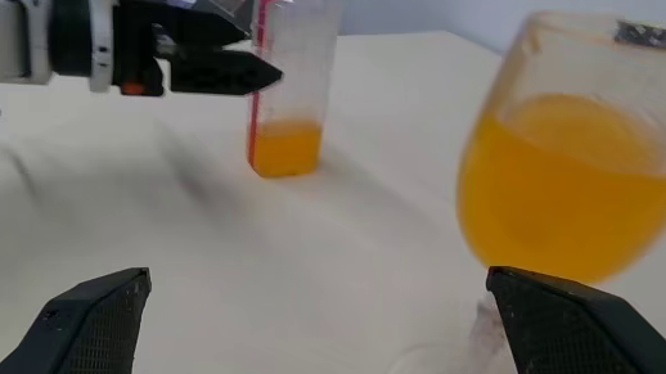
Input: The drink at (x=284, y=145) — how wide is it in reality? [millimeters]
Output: approximately 60 mm
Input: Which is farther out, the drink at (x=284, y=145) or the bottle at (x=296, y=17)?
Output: the drink
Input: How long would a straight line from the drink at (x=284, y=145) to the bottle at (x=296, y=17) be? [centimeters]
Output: approximately 10.0 cm
